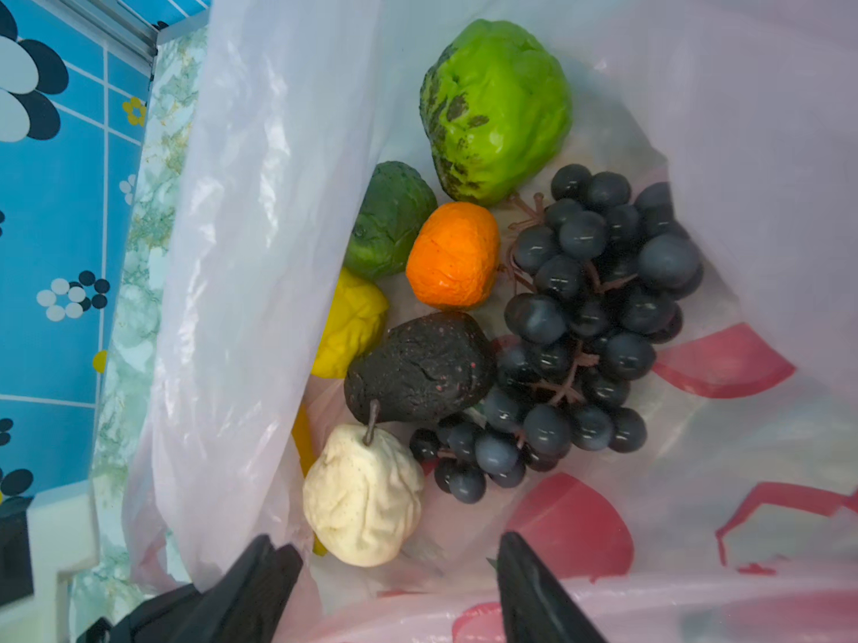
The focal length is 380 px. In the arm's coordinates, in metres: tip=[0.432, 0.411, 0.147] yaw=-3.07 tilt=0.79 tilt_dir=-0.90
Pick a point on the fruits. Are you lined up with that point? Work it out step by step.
Fruits: pixel (452, 256)
Spot straight below the gripper: (483, 485)
Offset right in the picture: about -0.004 m
Offset up in the picture: about 0.098 m
Picture right, in the arm's axes = (cos(yaw), sin(yaw)) = (cos(-3.07), sin(-3.07)) = (-0.997, -0.072)
Picture up, in the arm's axes = (-sin(yaw), cos(yaw)) = (0.072, -0.997)
Move = offset right * picture right + offset up * picture up = -0.004 * (-0.997, -0.072) + 0.098 * (0.072, -0.997) = (0.011, -0.097) m
Goal = tip + move = (0.432, 0.411) + (0.011, -0.097) = (0.443, 0.314) m
Length of the move = sqrt(0.011^2 + (-0.097)^2) = 0.098 m
Lined up (within 0.02 m)? 0.098 >= 0.02, so no
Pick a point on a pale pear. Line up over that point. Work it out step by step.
Pale pear: pixel (361, 494)
Spot straight below the gripper: (483, 485)
Offset right in the picture: about -0.045 m
Offset up in the picture: about -0.003 m
Picture right, in the arm's axes = (cos(yaw), sin(yaw)) = (cos(-3.07), sin(-3.07)) = (-0.997, -0.072)
Picture up, in the arm's axes = (-sin(yaw), cos(yaw)) = (0.072, -0.997)
Move = offset right * picture right + offset up * picture up = -0.045 * (-0.997, -0.072) + (-0.003) * (0.072, -0.997) = (0.045, 0.006) m
Goal = tip + move = (0.432, 0.411) + (0.045, 0.006) = (0.477, 0.417) m
Length of the move = sqrt(0.045^2 + 0.006^2) = 0.045 m
Lined up to begin with (within 0.02 m)? 0.045 >= 0.02, so no
